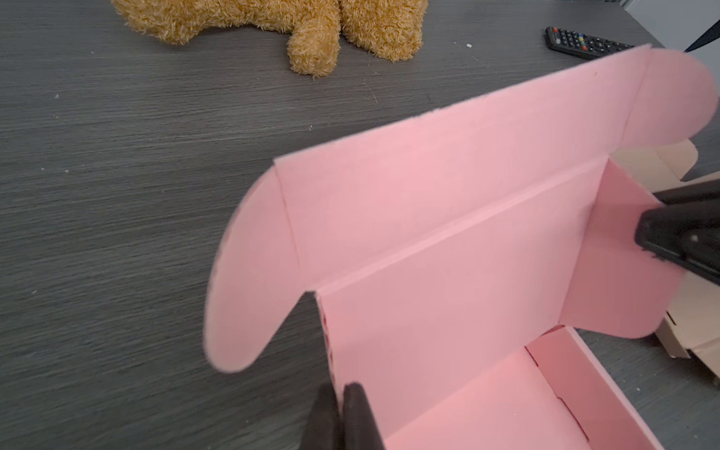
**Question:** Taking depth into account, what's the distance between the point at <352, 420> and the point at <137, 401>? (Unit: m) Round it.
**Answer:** approximately 0.16 m

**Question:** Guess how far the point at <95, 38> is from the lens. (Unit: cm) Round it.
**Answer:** approximately 28 cm

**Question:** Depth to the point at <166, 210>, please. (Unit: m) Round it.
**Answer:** approximately 0.22 m

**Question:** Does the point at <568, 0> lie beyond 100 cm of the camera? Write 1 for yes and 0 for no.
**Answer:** 0

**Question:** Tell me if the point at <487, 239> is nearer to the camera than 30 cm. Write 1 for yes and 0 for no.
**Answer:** 1

